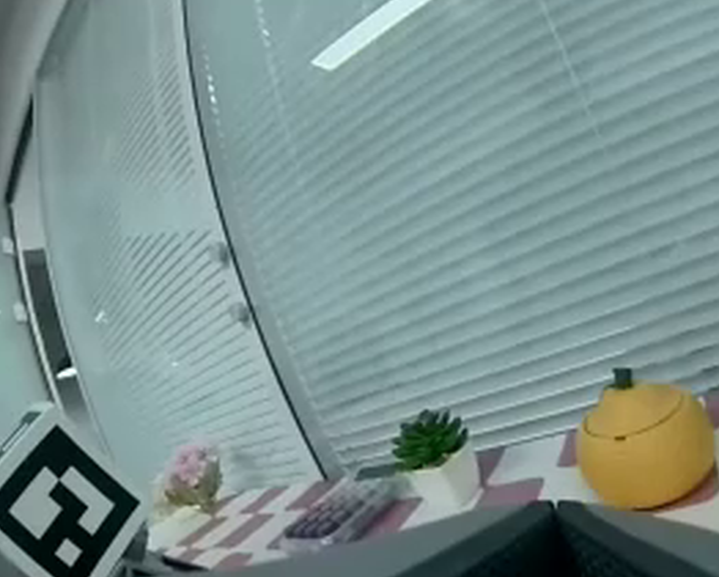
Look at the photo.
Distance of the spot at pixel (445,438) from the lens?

Depth: 0.354 meters.

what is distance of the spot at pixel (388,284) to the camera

Depth: 0.520 meters.

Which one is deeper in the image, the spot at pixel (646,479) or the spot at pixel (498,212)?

The spot at pixel (498,212) is the farther one.

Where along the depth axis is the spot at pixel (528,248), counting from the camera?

It's 0.396 meters away.

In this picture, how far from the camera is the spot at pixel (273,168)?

The depth is 0.628 meters.

